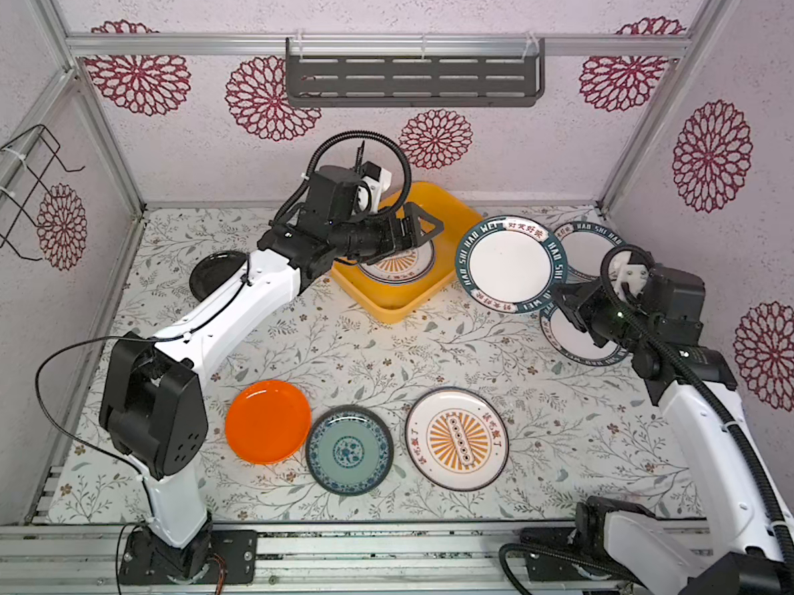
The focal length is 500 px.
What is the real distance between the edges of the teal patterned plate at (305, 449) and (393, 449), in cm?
15.1
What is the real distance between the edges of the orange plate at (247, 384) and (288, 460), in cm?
15.5
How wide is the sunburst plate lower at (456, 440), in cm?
18.0
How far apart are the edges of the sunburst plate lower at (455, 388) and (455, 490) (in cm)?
17.1
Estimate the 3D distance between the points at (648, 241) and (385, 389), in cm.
71.5
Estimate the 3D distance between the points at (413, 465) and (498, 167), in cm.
73.7
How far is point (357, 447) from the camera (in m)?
0.860
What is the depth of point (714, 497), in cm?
45.8
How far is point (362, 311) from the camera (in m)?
1.047
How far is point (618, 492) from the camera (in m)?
0.821
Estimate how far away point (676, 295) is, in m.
0.586
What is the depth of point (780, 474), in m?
0.778
